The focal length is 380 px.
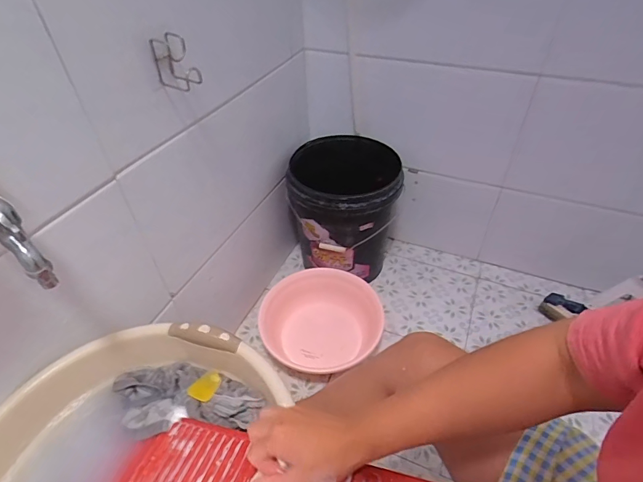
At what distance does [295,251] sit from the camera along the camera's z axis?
4.521 ft

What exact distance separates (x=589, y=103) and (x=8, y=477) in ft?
4.025

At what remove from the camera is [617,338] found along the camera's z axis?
0.281 meters

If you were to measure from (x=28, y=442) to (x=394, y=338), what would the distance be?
0.825m

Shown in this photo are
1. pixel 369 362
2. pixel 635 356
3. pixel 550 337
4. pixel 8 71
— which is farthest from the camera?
pixel 369 362

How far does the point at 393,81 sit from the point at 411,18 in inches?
10.54

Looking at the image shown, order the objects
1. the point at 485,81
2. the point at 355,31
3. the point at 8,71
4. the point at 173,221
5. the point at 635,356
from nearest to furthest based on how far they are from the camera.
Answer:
the point at 635,356 → the point at 8,71 → the point at 173,221 → the point at 485,81 → the point at 355,31

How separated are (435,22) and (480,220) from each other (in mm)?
615

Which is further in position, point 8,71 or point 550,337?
point 8,71

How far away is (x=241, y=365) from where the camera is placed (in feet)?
1.864

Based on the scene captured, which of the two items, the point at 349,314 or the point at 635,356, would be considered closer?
the point at 635,356

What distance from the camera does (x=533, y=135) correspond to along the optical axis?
95.1 cm

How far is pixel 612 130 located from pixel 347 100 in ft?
2.310

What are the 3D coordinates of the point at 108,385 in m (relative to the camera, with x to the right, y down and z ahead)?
(-0.329, 0.224, 0.595)

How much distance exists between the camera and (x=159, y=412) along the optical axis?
1.831 ft

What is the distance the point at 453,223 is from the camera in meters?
1.234

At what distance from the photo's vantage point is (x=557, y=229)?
1.101 metres

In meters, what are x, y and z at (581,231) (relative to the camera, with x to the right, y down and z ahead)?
(0.734, -0.027, 1.074)

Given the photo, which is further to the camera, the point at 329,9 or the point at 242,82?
the point at 242,82

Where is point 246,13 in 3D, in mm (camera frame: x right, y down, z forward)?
(-250, -761, 1292)

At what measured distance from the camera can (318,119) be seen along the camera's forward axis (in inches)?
52.03

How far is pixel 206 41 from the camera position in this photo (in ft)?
4.792

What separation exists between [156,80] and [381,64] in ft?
2.024
